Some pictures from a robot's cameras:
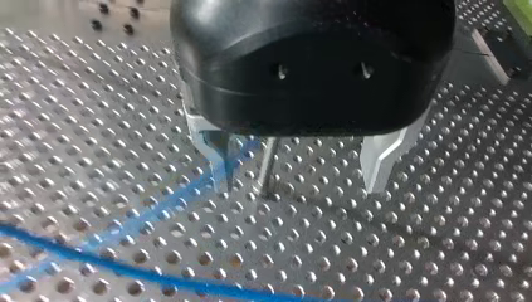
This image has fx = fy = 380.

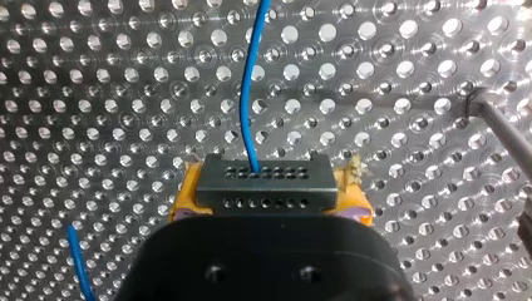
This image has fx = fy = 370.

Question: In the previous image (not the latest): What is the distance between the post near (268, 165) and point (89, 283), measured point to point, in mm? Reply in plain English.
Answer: The segment joining the post near (268, 165) and point (89, 283) has a length of 132 millimetres.

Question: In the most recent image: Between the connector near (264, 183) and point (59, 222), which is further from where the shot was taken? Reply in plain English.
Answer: Looking at point (59, 222) and the connector near (264, 183), the one further back is point (59, 222).

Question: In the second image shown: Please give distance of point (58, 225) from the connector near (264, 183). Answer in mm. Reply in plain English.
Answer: Point (58, 225) and the connector near (264, 183) sit about 267 millimetres from each other.

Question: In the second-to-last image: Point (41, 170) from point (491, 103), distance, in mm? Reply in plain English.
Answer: Point (491, 103) lies at a distance from point (41, 170) of about 427 millimetres.

